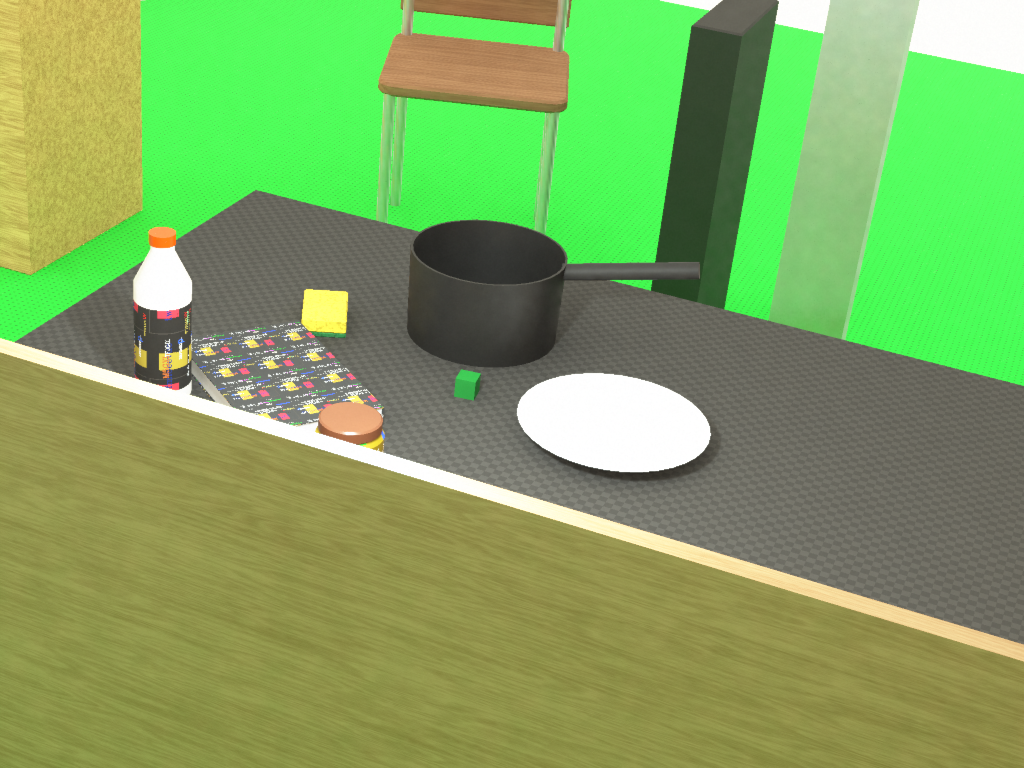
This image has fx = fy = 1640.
Q: Find the depth of the pot @ (x=496, y=310).
A: 201 cm
Q: Give the depth of the block @ (x=467, y=384) relative to the camera.
A: 196 cm
Q: How far is the point at (x=619, y=419) from where the picture was taken?
A: 196 cm
Q: Tell me whether the point at (x=407, y=224) is closer to the camera than the point at (x=941, y=467). True or false?
A: false
Q: What's the depth of the book @ (x=275, y=374) in this frame?
A: 193 cm
Q: How far into the scene is the plate @ (x=613, y=422), counting from the camera?
A: 195 cm
